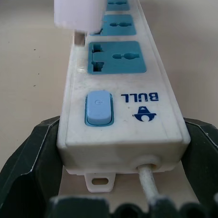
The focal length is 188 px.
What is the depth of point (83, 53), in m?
0.107
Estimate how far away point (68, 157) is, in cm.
7.6
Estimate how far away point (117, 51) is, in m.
0.107
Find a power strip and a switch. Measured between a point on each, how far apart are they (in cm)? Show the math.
Power strip: pixel (118, 92), depth ≈ 8.8 cm
Switch: pixel (98, 107), depth ≈ 7.9 cm
Gap in the image plane ≈ 1.1 cm
Depth gap = 8.8 - 7.9 = 0.9 cm
Distance = √(gap in the image plane² + depth gap²) = √(1.1² + 0.9²) = 1.4 cm
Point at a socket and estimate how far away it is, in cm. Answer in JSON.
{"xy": [117, 57], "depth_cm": 10.9}
